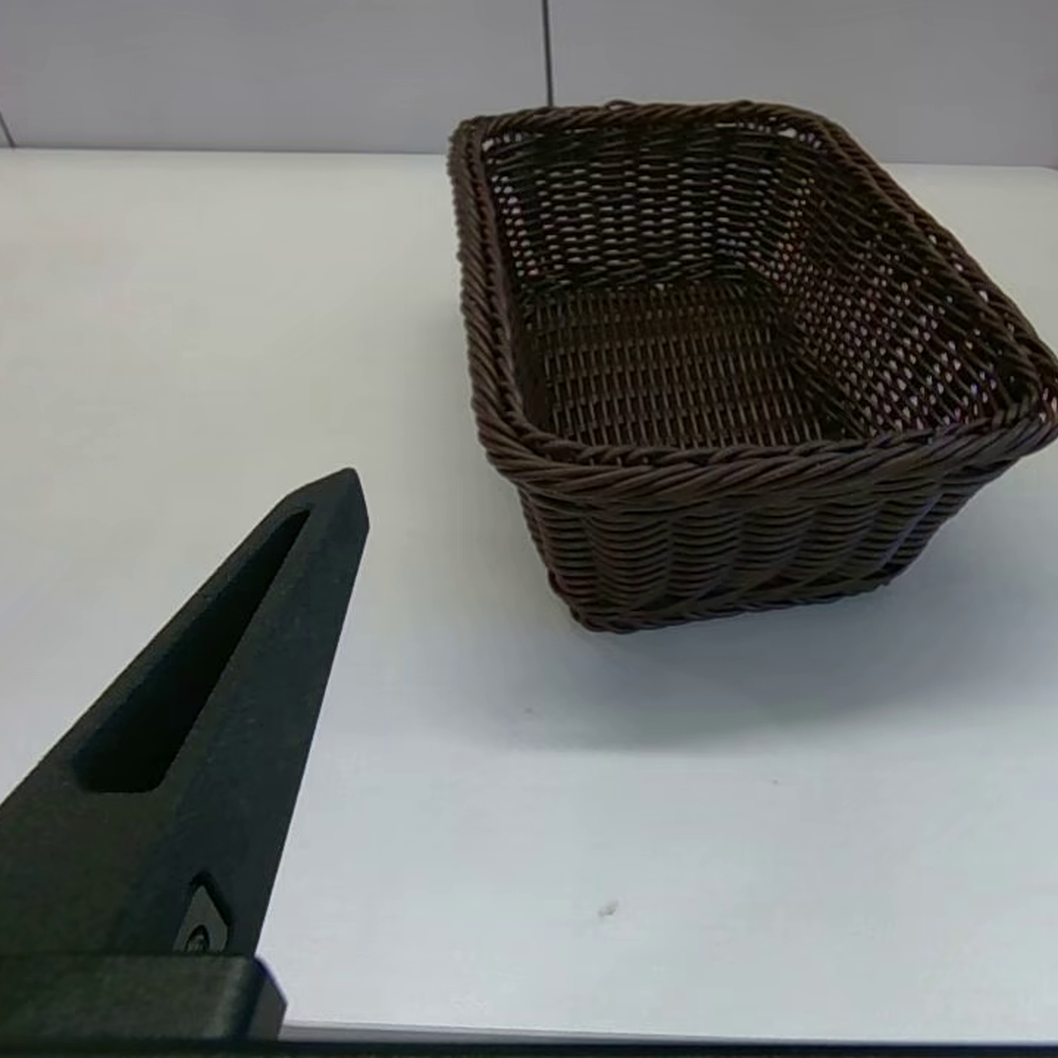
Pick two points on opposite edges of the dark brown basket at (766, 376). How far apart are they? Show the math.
Real span ≈ 21.4 cm
Edges: (472, 385), (1015, 309)
Apparent span = √((1015 − 472)² + (385 − 309)²) = 548 px
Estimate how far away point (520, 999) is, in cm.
27.3
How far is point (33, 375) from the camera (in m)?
0.509
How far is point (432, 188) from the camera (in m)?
0.695
